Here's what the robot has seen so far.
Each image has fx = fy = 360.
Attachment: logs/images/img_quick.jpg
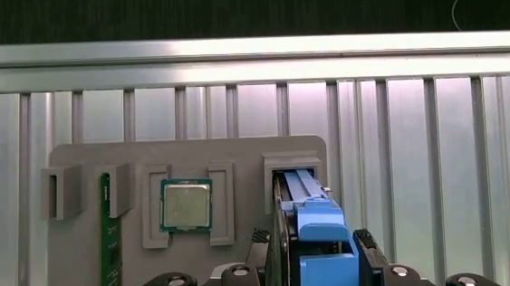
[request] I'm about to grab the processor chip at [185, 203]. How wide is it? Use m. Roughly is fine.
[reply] The real width of the processor chip at [185, 203] is roughly 0.04 m.
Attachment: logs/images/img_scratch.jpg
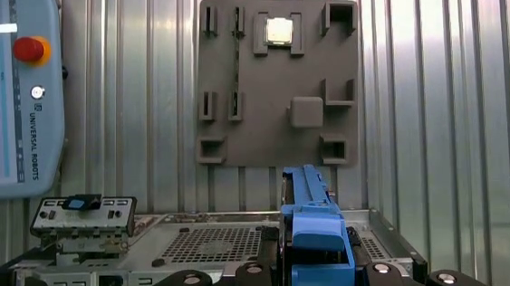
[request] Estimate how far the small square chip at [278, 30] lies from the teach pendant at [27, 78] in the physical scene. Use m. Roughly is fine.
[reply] The distance of the teach pendant at [27, 78] from the small square chip at [278, 30] is about 0.31 m.
